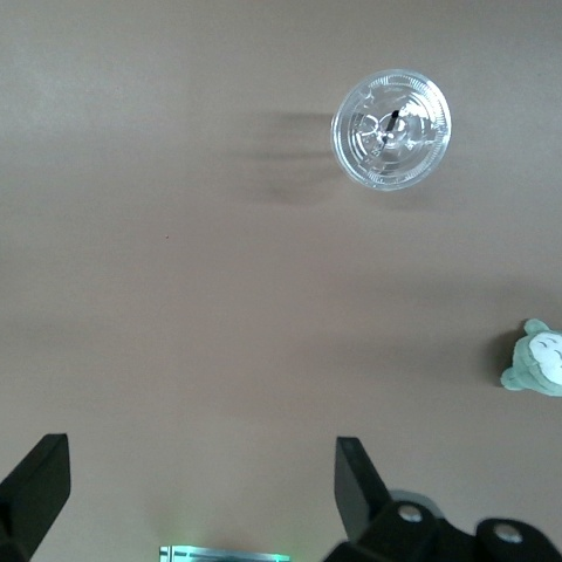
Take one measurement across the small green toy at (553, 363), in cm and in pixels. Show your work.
Physical size ≈ 7.5 cm
Edge pixels: (549, 395), (559, 331)
Size in pixels = sqrt((559 - 549)^2 + (395 - 331)^2) = 65 px
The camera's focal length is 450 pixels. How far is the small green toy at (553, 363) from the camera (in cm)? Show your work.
Distance from the camera = focal length * physical size / size in pixels = 450 * 7.5 / 65 = 51.9 cm
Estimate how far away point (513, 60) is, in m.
0.493
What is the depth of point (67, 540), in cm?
67.9
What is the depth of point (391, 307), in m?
0.568
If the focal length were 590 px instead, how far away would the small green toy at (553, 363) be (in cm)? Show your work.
Distance from the camera = focal length * physical size / size in pixels = 590 * 7.5 / 65 = 68.1 cm
